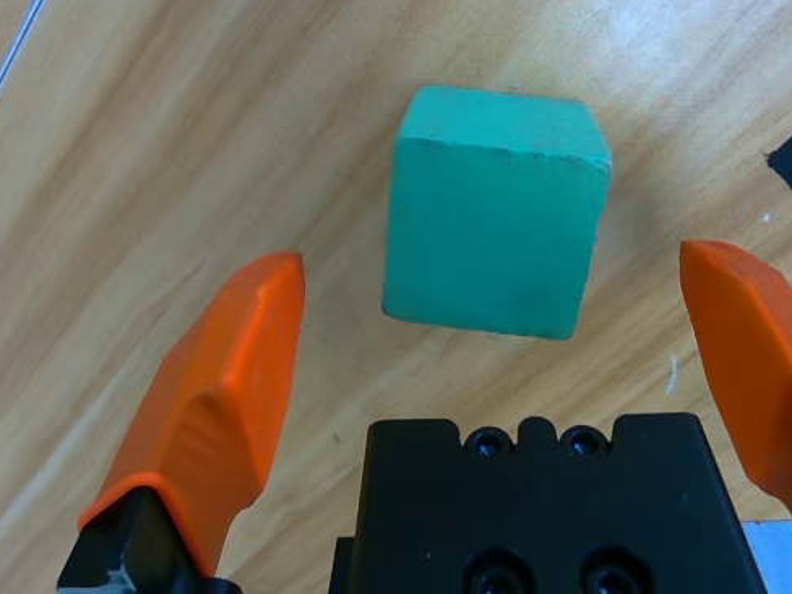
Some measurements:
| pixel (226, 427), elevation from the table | 3.2 inches |
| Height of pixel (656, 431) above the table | 3.5 inches |
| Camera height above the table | 6.0 inches |
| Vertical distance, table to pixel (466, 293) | 1.6 inches |
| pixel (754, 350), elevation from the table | 2.4 inches |
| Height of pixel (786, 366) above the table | 2.7 inches |
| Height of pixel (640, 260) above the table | 0.0 inches |
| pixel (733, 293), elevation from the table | 1.9 inches |
